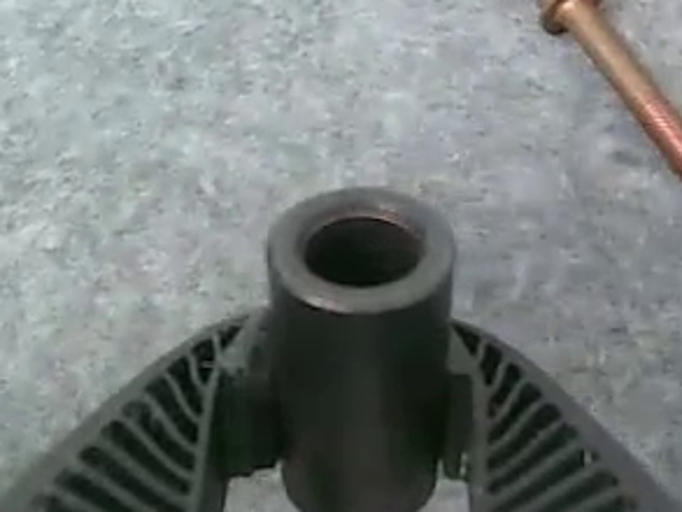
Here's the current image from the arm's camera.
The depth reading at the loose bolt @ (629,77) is 27.5 centimetres.
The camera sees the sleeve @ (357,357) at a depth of 10.8 centimetres.
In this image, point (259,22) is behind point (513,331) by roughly 6.0 centimetres.
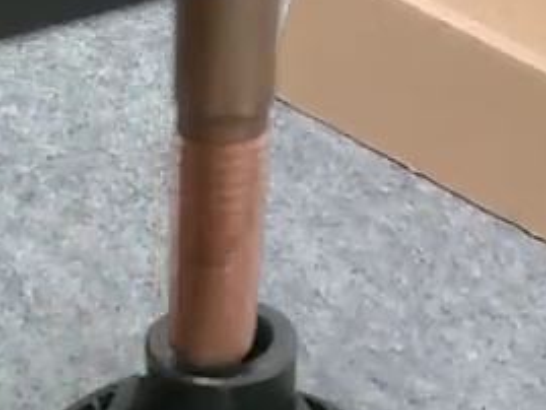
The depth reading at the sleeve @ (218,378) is 11.3 centimetres.
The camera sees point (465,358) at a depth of 30.3 centimetres.
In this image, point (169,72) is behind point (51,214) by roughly 5.6 centimetres.
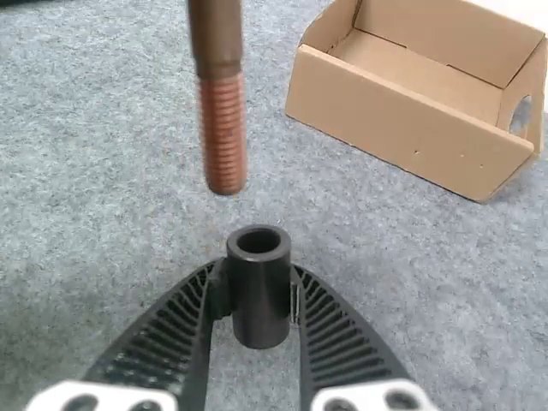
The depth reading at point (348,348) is 9.2 centimetres.
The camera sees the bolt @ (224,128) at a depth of 8.1 centimetres.
